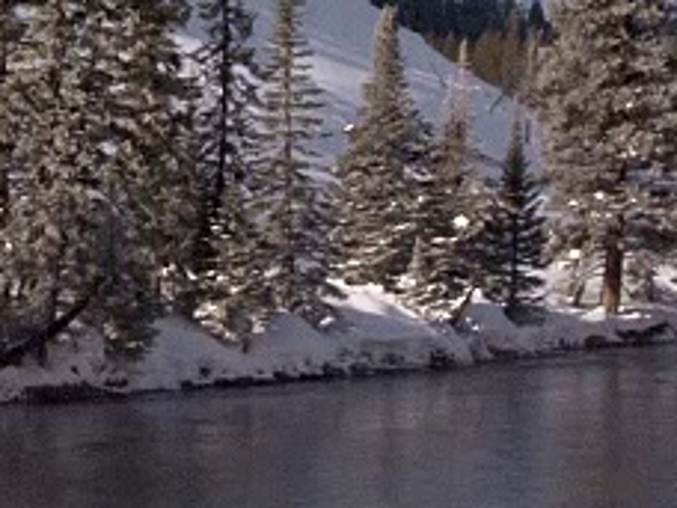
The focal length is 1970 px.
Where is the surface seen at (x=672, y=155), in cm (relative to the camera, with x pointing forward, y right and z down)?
(7375, 1214, -358)

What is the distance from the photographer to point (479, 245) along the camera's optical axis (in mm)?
65811

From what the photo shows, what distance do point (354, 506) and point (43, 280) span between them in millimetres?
20012

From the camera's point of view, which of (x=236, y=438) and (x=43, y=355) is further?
(x=43, y=355)

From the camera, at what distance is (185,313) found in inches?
2334

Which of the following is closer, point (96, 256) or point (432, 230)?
point (96, 256)

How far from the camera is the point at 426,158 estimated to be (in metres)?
68.0

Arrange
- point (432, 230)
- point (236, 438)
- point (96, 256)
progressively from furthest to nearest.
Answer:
1. point (432, 230)
2. point (96, 256)
3. point (236, 438)

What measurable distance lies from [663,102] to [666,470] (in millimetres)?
36775

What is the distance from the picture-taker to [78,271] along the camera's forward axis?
52276 mm

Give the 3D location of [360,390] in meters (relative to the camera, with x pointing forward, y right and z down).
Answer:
(55.19, 0.61, 3.81)

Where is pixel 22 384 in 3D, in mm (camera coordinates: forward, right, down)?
(52305, -8467, 3512)

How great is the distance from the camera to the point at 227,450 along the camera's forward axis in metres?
41.2

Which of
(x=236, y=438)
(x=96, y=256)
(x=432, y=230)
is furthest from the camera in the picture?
(x=432, y=230)

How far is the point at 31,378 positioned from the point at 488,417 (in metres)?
12.9

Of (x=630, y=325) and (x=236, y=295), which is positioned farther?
(x=630, y=325)

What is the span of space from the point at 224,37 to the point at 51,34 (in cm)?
1283

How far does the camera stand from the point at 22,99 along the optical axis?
176ft

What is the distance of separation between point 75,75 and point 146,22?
416cm

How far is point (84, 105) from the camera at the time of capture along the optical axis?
2126 inches

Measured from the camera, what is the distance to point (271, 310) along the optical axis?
59.4 m

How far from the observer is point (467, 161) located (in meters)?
73.1

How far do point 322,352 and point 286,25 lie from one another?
13.5 m
